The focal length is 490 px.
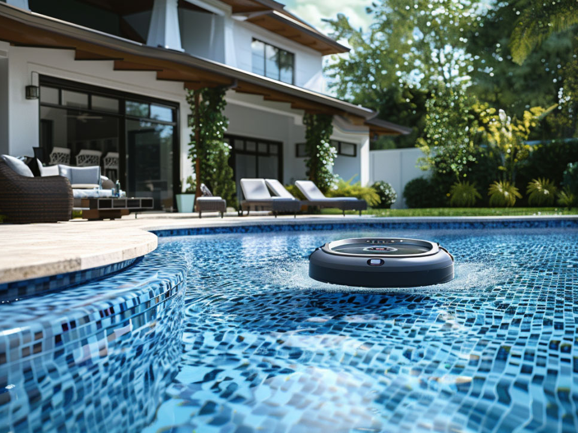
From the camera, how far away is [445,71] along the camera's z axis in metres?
27.7

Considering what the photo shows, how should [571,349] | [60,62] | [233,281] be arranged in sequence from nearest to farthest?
1. [571,349]
2. [233,281]
3. [60,62]

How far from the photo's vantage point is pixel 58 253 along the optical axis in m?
1.96

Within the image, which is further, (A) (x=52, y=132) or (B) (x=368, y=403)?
(A) (x=52, y=132)

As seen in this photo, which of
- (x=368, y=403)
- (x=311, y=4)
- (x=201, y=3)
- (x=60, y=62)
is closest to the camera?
(x=368, y=403)

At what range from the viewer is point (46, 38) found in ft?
28.5

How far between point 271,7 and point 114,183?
657 centimetres

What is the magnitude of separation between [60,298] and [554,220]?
939cm

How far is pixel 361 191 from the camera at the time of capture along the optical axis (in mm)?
14674

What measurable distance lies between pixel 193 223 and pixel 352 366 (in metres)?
6.21

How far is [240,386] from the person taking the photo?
77.2 inches

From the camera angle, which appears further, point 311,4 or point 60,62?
point 311,4

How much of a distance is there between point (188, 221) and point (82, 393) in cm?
736

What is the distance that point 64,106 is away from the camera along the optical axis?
10.7m

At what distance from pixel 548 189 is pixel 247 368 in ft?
51.8

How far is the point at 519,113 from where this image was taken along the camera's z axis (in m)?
25.1

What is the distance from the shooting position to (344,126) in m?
16.3

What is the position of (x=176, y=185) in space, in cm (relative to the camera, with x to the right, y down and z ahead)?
(-300, -84, 1311)

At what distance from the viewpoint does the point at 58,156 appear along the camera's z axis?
37.4 feet

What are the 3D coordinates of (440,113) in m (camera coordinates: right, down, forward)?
(5.86, -3.99, 18.70)

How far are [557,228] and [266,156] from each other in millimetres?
10803

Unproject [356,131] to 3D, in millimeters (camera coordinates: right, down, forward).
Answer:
(2348, -2957, 16827)

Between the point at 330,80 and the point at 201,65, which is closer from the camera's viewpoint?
the point at 201,65
